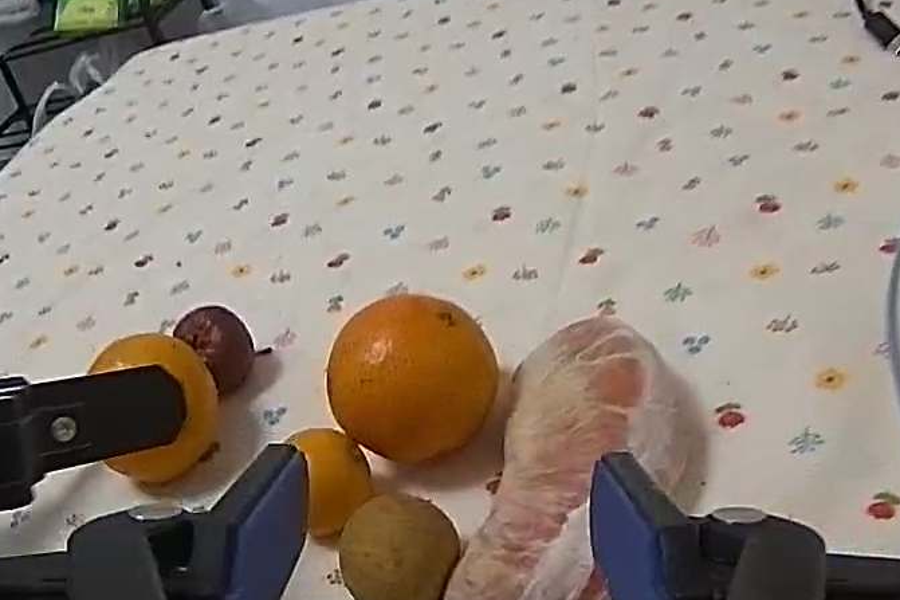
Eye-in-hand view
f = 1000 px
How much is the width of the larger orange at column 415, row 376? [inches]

About 1.6 inches across.

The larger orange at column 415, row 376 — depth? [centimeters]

Roughly 22.7 centimeters.

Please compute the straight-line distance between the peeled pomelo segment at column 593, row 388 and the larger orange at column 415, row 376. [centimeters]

roughly 4.1 centimeters

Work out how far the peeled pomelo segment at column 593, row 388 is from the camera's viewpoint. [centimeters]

Depth: 22.5 centimeters.

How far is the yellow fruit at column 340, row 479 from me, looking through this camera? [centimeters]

Its depth is about 22.3 centimeters.

